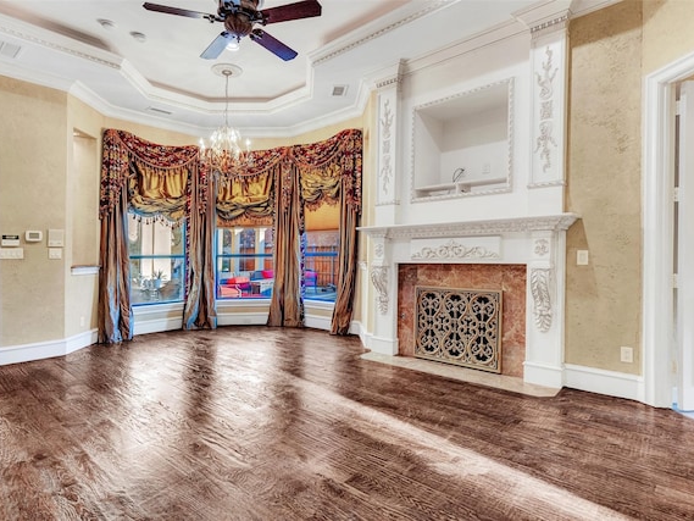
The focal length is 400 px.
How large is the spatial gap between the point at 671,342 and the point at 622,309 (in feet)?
1.28

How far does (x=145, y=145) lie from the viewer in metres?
5.83

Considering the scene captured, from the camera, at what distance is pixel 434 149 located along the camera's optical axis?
4732 millimetres

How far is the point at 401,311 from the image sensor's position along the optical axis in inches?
185

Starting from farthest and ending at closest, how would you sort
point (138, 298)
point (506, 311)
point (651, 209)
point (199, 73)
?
1. point (138, 298)
2. point (199, 73)
3. point (506, 311)
4. point (651, 209)

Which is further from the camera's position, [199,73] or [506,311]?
[199,73]

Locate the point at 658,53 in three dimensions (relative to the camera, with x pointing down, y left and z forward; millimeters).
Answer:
(-1609, -2409, 3191)

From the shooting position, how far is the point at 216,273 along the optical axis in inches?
266

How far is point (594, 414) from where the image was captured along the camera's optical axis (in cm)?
305

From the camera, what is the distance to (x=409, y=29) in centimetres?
387

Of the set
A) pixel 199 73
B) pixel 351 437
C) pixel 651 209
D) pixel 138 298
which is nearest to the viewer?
pixel 351 437

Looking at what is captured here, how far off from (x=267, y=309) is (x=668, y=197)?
5.42m

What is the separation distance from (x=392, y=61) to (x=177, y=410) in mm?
4090

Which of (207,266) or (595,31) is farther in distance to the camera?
(207,266)

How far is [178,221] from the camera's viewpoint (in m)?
6.32

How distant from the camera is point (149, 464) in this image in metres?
2.24

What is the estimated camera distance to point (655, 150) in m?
3.21

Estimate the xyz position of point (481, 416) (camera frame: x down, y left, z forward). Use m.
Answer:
(1.15, -0.98, 2.98)

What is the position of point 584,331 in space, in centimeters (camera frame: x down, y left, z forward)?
(61, -206, 354)

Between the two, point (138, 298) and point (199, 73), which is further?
point (138, 298)

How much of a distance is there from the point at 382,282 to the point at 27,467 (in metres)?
3.45

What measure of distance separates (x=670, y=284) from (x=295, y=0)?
4016mm

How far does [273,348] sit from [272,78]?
11.6 feet
